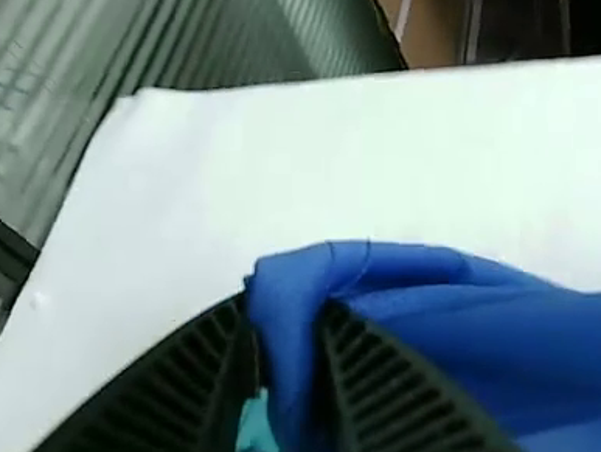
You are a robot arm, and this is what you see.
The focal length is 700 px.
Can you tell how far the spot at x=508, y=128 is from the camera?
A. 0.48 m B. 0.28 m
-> A. 0.48 m
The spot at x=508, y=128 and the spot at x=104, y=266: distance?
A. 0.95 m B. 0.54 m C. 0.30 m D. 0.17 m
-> C. 0.30 m
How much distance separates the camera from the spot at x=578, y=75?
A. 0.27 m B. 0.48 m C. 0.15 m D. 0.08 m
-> B. 0.48 m
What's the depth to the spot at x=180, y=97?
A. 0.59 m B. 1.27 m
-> A. 0.59 m
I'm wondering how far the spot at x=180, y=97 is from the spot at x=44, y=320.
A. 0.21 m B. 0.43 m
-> A. 0.21 m
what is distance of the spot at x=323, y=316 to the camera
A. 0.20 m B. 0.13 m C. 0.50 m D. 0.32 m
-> B. 0.13 m
